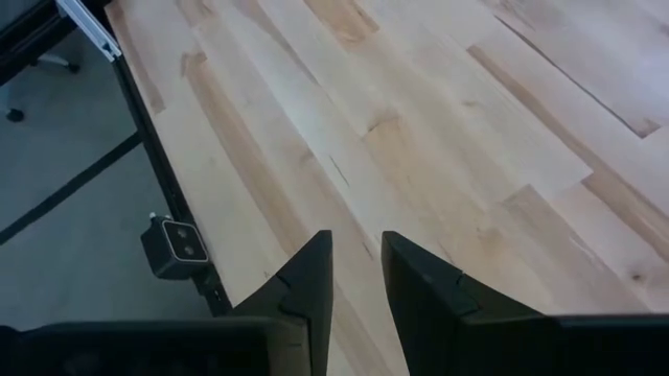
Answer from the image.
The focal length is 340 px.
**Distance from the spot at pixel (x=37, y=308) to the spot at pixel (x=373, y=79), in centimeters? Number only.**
171.9

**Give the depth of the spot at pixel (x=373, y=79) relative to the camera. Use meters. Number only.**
0.343

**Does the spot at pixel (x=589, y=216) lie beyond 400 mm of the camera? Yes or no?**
No.

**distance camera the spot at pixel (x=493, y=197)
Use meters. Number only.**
0.281

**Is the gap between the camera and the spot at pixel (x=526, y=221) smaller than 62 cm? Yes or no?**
Yes.

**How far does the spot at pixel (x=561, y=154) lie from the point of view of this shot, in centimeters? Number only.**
27.7

